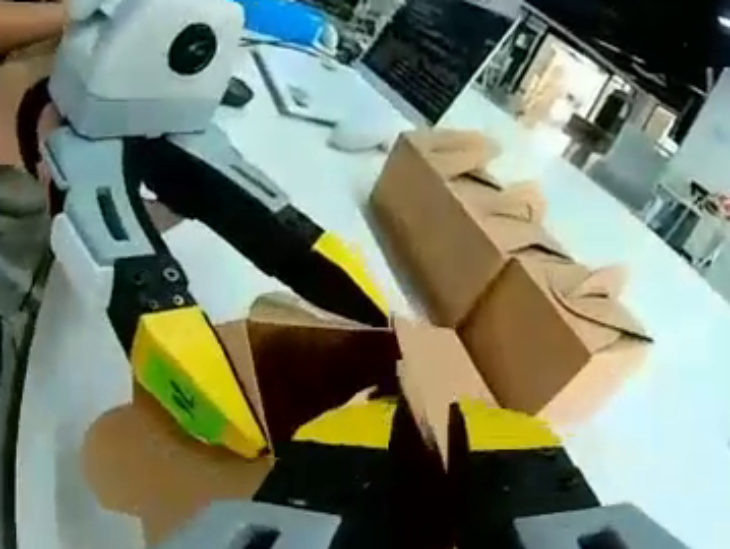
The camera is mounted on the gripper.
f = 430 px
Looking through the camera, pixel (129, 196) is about 13.8cm away.
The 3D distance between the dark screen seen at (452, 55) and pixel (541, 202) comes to 42.2cm.
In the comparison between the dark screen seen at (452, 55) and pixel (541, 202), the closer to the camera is pixel (541, 202).
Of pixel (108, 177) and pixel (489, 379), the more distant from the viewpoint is pixel (489, 379).
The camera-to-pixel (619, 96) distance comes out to 425.5cm.
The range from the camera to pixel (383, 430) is 9.7cm.
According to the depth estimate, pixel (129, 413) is 12.1cm from the camera.
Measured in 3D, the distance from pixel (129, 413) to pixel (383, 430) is 8.5cm.
